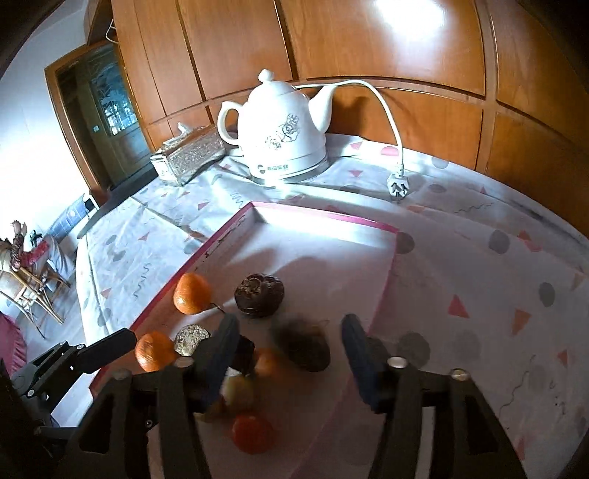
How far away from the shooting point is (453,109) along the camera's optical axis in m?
0.235

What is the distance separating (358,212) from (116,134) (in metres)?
4.497

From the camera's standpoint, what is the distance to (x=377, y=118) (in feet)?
1.113

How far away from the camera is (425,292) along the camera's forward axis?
0.180 m

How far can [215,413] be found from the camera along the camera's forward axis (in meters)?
0.129

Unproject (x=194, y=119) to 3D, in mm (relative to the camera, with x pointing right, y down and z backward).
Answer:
(-356, -515, -681)

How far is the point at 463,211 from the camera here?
24.2cm

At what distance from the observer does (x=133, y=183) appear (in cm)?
65.6

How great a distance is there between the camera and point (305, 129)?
0.308 m

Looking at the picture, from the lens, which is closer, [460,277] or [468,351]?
[468,351]

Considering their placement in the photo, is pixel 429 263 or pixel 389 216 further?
pixel 389 216

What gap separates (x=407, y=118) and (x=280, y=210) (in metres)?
0.290

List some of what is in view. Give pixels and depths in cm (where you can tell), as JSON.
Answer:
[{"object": "seated person", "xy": [22, 254]}, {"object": "dark round fruit", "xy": [260, 295], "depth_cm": 18.2}, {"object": "blurred dark brown fruit", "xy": [304, 345], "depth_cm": 15.1}, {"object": "white ceramic kettle", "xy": [285, 133], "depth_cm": 30.5}, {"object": "silver tissue box", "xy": [188, 155], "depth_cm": 46.6}, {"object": "shallow pink-rimmed tray", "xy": [324, 214], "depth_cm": 23.9}]

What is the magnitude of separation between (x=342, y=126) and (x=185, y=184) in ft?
1.261

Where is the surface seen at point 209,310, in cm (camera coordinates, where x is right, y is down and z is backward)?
(-7.9, 5.3, -20.8)

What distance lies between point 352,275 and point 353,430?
0.446 feet

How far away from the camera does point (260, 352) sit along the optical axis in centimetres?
15.2

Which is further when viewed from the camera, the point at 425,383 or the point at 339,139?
the point at 339,139
